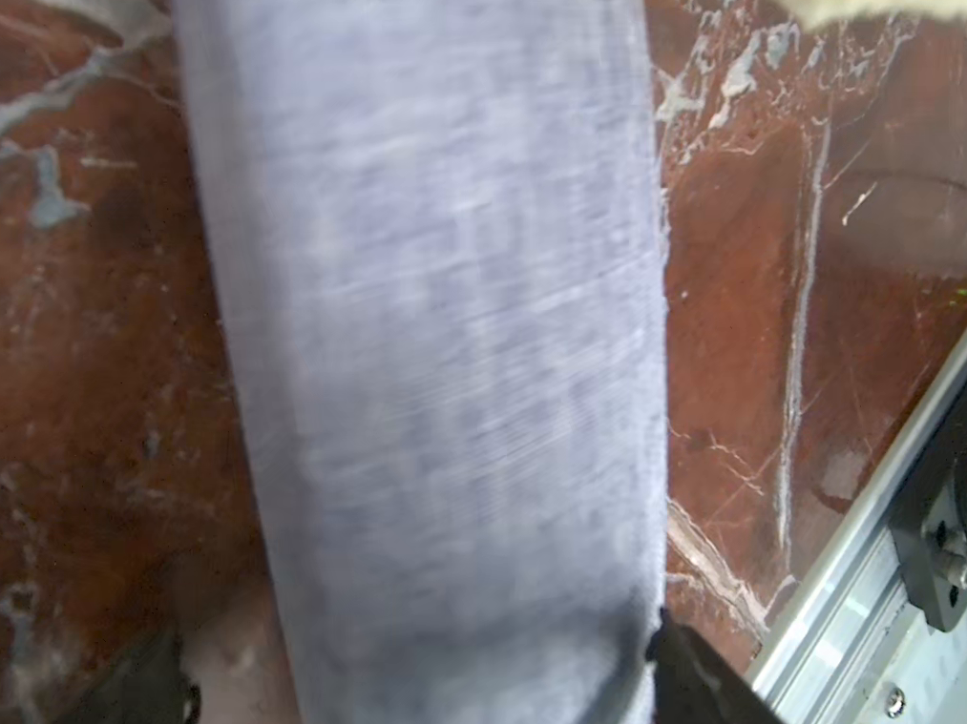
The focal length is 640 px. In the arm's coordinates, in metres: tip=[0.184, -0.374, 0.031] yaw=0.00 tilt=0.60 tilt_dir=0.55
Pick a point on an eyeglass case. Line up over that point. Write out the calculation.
Eyeglass case: at (419, 228)
Spot straight below the gripper: (413, 663)
Error right in the image ≈ -0.009 m
Error up in the image ≈ 0.061 m
Image right, in the arm's axes = (cos(yaw), sin(yaw)) = (cos(0.00), sin(0.00)) = (1.000, 0.000)
Image up, in the arm's axes = (-sin(yaw), cos(yaw)) = (0.000, 1.000)
Move = error right * image right + error up * image up = -0.009 * (1.000, 0.000) + 0.061 * (0.000, 1.000) = (-0.009, 0.061) m
Target = tip + move = (0.184, -0.374) + (-0.009, 0.061) = (0.175, -0.313) m
Distance to move = sqrt((-0.009)^2 + 0.061^2) = 0.062 m
Lined up to begin with (within 0.02 m)? 0.062 >= 0.02, so no
